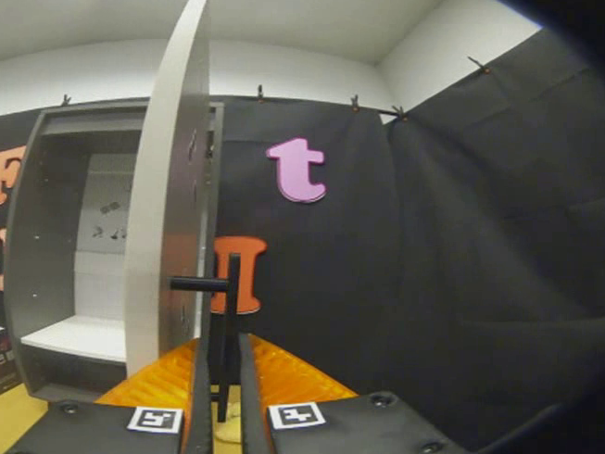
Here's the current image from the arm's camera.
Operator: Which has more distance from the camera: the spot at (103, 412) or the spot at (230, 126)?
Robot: the spot at (230, 126)
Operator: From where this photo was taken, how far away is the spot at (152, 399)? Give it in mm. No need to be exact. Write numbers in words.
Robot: seventy-two millimetres
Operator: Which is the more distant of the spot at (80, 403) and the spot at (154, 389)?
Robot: the spot at (154, 389)
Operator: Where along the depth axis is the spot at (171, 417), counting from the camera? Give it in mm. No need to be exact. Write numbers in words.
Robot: sixty millimetres
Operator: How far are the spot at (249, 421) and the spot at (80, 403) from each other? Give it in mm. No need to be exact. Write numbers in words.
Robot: forty-nine millimetres
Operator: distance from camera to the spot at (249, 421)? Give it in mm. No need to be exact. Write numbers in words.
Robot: sixty-eight millimetres
